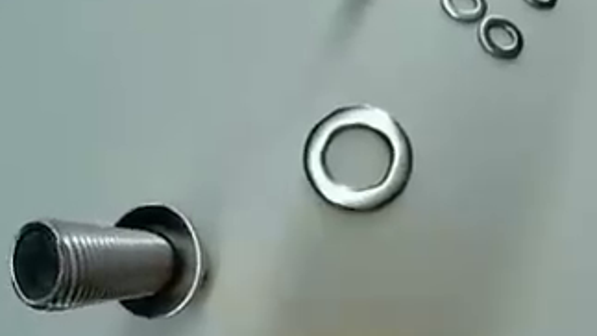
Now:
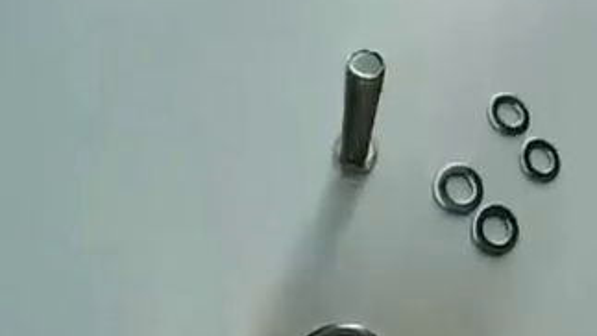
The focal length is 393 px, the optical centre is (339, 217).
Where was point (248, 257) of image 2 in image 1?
[265, 54]
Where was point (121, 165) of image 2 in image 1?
[143, 0]
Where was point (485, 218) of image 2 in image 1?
[490, 27]
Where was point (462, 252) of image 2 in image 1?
[471, 52]
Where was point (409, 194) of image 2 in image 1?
[418, 2]
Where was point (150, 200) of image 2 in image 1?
[170, 21]
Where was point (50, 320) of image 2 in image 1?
[57, 149]
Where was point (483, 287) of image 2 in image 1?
[495, 83]
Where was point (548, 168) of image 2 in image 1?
out of view
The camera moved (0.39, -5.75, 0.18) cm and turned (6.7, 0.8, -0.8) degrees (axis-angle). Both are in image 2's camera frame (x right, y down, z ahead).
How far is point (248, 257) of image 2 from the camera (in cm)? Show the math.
In image 1: (265, 54)
Lens distortion: too large to triangulate
Depth by eye ~ 13.4 cm
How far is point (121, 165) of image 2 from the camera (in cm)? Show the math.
In image 1: (143, 0)
Lens distortion: too large to triangulate
Depth by eye ~ 14.2 cm
